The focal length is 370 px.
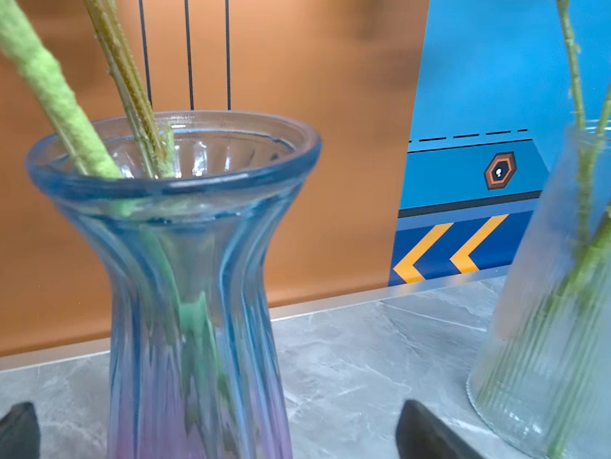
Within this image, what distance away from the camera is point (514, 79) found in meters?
0.470

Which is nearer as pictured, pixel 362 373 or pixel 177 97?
pixel 177 97

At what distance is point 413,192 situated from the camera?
1.540 feet

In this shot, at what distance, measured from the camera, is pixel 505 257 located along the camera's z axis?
58.0 centimetres

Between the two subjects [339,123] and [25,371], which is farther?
[339,123]

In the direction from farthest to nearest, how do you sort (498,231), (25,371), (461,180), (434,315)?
(498,231) → (461,180) → (434,315) → (25,371)

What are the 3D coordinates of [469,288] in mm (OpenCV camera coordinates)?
(179, 62, 485)

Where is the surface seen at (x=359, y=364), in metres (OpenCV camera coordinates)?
(0.043, 0.112, 0.355)

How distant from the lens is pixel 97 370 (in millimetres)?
304

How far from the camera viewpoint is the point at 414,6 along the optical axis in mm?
381

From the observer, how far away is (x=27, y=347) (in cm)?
33.1

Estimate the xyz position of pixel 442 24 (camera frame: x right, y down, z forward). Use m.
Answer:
(0.130, -0.193, 0.403)

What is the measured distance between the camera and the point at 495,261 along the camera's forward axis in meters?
0.576

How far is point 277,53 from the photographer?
0.337 meters

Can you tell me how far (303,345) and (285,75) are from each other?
9.47 inches

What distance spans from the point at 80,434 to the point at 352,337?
0.251m

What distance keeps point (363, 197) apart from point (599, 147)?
22.1cm

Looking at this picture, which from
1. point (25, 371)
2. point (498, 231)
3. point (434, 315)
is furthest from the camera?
point (498, 231)

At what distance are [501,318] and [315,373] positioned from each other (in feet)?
0.477

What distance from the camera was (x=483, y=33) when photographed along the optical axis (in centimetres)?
42.8

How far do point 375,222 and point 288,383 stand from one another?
0.696 ft

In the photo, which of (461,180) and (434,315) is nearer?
(434,315)

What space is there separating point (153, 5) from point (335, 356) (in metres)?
0.328
